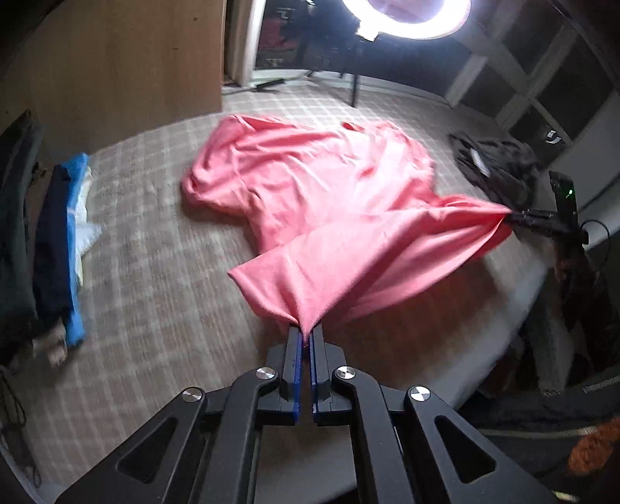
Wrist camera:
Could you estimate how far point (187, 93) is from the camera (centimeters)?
31.8 cm
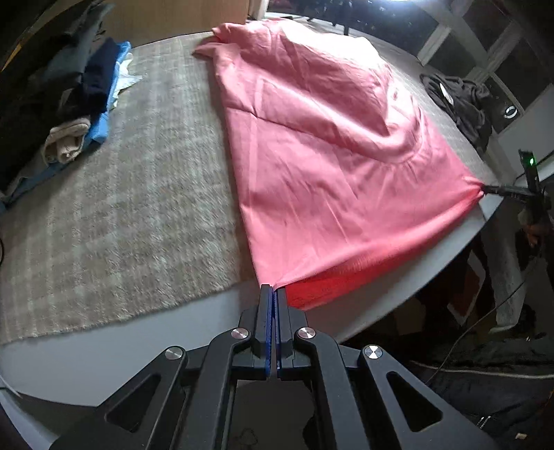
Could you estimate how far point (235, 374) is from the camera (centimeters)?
6.6 cm
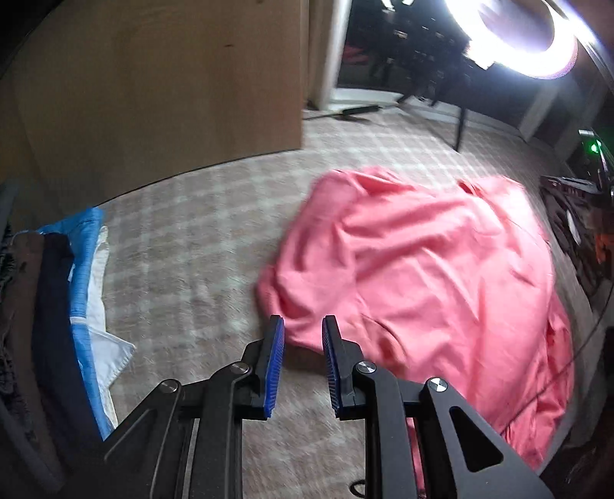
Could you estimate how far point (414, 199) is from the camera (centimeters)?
24.4 cm
